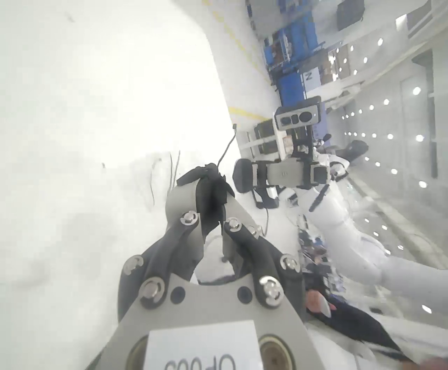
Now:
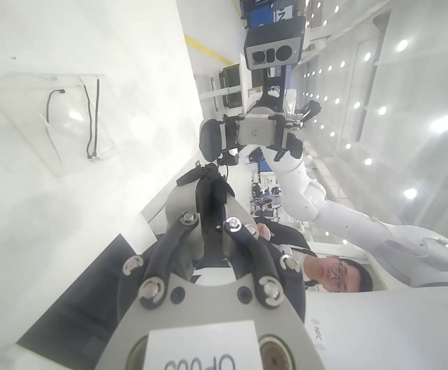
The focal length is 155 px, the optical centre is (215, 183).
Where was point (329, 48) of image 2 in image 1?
[366, 91]
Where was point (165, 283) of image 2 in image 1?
on the gripper
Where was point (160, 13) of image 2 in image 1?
[214, 103]
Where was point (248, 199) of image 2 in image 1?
[294, 247]
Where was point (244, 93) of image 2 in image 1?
[279, 141]
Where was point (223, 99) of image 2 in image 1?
[259, 148]
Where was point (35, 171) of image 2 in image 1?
[141, 210]
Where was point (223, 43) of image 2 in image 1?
[257, 105]
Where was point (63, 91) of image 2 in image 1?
[160, 159]
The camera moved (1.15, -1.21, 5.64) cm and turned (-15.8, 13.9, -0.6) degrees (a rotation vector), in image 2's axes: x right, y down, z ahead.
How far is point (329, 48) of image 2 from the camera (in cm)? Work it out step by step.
In image 1: (366, 91)
Lens distortion: small
With the camera's turn undone = (366, 91) rotated by (15.8, -13.9, 0.6) degrees = (328, 50)
Shift in y = 50 - 48 = 2 px, too small to triangulate
Depth ~ 492.5 cm
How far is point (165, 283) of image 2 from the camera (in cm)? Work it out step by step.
In image 1: it moves with the camera, so can't triangulate
Depth ~ 6.1 cm
